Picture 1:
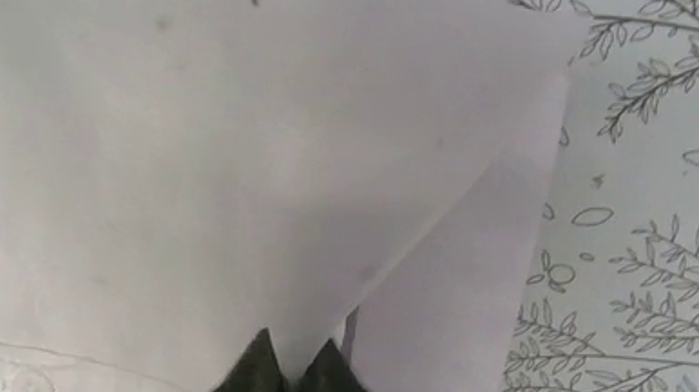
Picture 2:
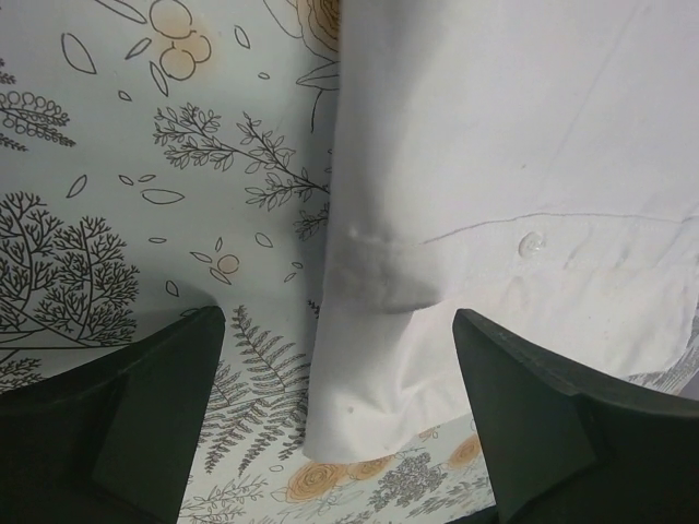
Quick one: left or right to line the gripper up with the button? right
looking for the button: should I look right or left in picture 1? left
